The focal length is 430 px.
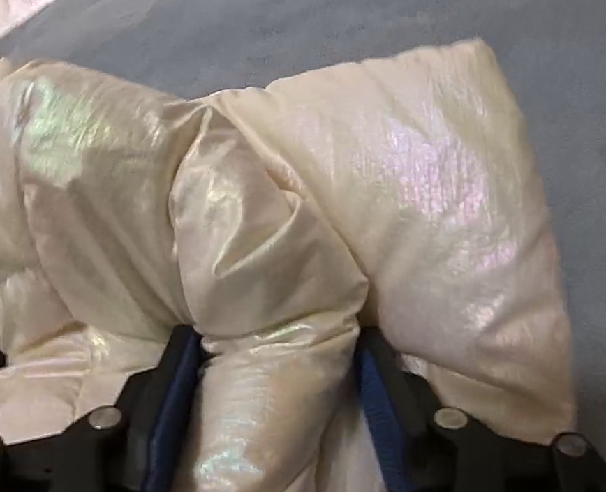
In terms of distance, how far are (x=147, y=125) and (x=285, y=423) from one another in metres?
0.08

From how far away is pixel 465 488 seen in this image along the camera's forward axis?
0.06 meters

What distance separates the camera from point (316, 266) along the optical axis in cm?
10.2

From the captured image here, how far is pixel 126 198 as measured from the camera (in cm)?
10.6

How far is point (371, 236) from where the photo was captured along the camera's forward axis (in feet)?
0.37

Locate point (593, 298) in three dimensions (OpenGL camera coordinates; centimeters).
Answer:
(12.2, -2.3, -15.1)

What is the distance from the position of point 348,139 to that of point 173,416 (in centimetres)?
8.7

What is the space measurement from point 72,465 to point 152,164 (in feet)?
0.24

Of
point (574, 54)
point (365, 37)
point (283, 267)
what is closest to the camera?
point (283, 267)

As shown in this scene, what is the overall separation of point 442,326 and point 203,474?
0.07m

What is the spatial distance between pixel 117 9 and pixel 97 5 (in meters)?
0.13

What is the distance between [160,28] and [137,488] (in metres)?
0.50

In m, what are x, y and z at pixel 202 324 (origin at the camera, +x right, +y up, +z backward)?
(-0.024, -0.019, -0.101)

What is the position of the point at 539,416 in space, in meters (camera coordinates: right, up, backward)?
(0.062, -0.045, -0.095)

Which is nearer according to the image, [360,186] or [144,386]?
[144,386]

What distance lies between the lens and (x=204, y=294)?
97 mm

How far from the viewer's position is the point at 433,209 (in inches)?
4.30

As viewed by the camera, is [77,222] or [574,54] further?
[574,54]

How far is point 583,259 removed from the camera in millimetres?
160

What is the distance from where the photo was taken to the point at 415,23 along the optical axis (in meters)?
0.29

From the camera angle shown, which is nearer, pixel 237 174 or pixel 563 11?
pixel 237 174

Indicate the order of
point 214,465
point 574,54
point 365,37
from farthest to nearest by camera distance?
point 365,37, point 574,54, point 214,465

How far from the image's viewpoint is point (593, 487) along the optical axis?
0.183 ft
